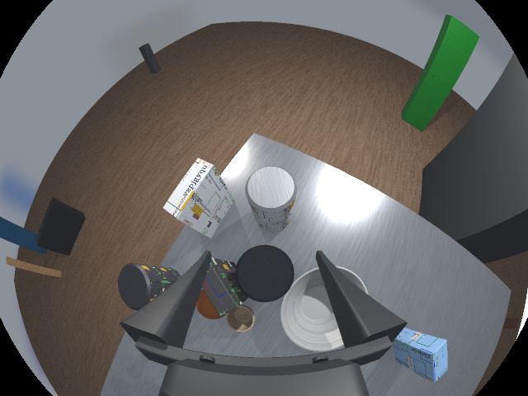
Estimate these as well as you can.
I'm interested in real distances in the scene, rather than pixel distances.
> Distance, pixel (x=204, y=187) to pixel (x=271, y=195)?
About 9cm.
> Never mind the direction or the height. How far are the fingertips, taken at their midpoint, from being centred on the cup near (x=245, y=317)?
About 10cm.
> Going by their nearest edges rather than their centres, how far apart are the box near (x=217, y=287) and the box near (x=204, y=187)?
About 6cm.
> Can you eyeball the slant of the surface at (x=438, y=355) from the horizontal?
About 1 deg.
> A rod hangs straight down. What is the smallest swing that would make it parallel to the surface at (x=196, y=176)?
About 90 deg.
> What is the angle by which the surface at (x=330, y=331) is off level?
About 61 deg.
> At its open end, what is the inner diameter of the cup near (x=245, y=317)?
About 4cm.
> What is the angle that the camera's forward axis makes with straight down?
About 23 deg.
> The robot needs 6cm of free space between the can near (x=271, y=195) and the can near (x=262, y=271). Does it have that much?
No.
